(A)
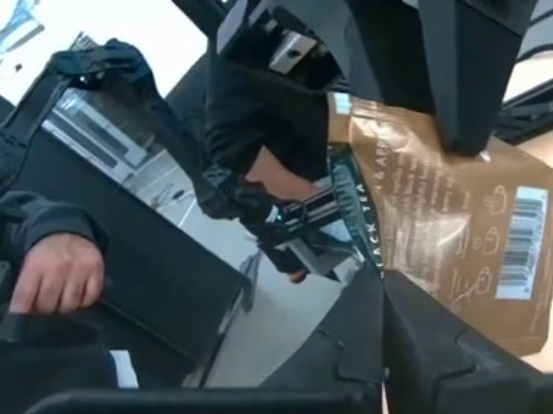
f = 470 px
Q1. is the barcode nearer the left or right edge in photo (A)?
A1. Right.

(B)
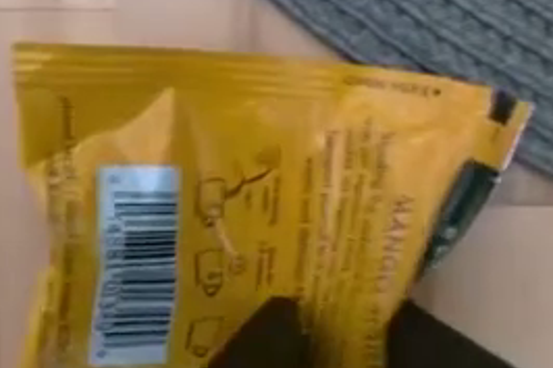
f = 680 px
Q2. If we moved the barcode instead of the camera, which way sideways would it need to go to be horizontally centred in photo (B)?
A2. Right.

